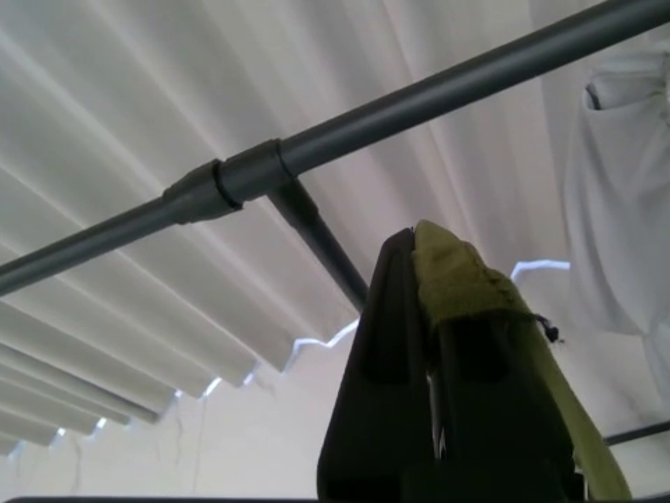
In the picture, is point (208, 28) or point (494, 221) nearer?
point (208, 28)

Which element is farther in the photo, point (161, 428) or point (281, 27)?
point (161, 428)

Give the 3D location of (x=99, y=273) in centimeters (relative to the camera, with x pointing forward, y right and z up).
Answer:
(119.1, -58.8, -5.5)

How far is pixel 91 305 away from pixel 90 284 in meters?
0.094

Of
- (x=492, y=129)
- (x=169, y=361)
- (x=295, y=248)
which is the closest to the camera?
(x=492, y=129)

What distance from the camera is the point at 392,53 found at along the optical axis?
840 millimetres

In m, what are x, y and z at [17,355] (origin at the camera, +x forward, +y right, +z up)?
(1.396, -0.922, -0.305)

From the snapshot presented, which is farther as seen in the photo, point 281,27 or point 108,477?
point 108,477

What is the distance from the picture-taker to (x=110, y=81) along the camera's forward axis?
2.704 feet

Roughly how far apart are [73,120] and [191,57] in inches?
10.34

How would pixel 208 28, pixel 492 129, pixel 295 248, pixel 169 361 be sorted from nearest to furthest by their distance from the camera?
pixel 208 28
pixel 492 129
pixel 295 248
pixel 169 361

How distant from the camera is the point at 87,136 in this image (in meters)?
0.903

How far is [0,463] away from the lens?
1902 mm

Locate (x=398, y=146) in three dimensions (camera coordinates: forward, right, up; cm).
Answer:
(100.9, 14.7, 23.8)

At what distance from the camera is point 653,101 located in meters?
0.366

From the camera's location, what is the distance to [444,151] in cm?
100.4

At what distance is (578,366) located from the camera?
3.856ft

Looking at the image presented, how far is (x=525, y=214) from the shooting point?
121.0 cm

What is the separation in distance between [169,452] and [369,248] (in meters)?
1.037

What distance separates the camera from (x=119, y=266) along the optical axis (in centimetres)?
118.5

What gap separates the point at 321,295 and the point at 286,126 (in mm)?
621

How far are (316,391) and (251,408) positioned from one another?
0.246 meters

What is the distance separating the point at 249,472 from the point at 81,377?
613 millimetres
